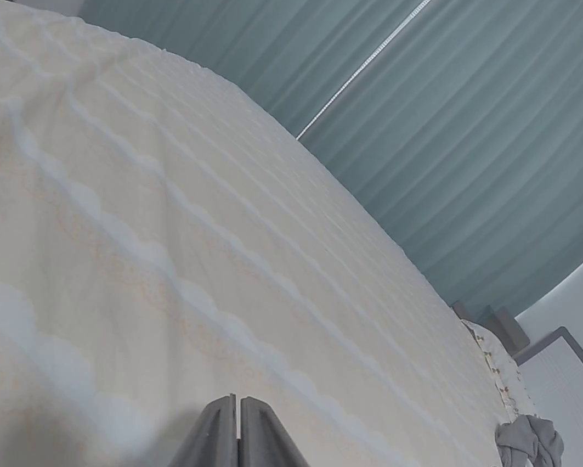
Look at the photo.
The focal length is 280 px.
**Tell me how far into the scene the surface at (x=330, y=107) sits, measured from the camera. Measure in cm.**
The surface at (x=330, y=107) sits about 136.3 cm away.

**which is deeper the surface at (x=275, y=338) or the surface at (x=196, y=347)**
the surface at (x=275, y=338)

**Quick one: depth of the surface at (x=284, y=192)? Measure in cm.**
It's about 41.3 cm away.

**how about the surface at (x=449, y=122), is it farther than 60 cm from the camera**
yes

**In this image, which is closer: the surface at (x=407, y=206) or the surface at (x=249, y=358)?**
The surface at (x=249, y=358) is in front.

